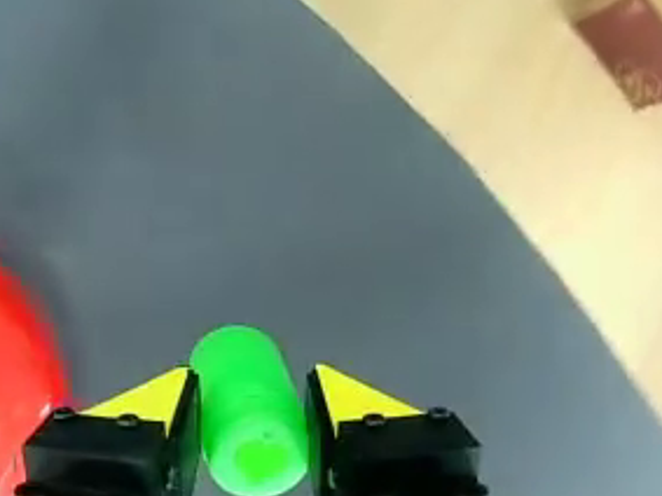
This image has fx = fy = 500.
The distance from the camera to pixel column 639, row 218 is 1.143 m.
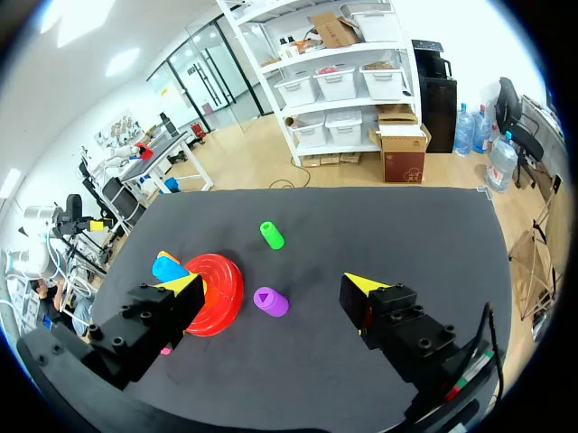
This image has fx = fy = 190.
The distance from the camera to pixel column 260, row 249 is 0.364 m.
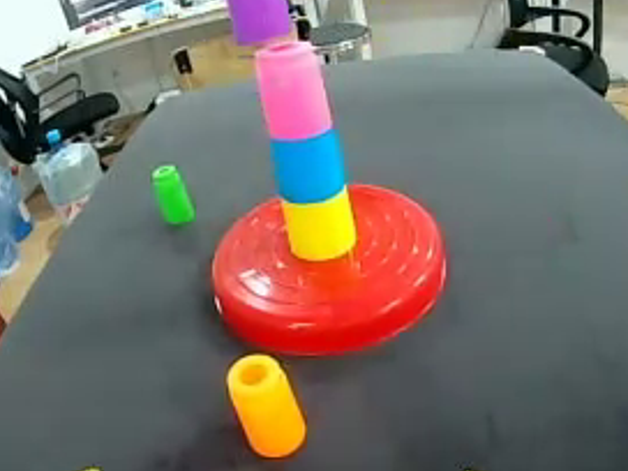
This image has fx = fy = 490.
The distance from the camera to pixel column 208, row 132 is 0.751 m.
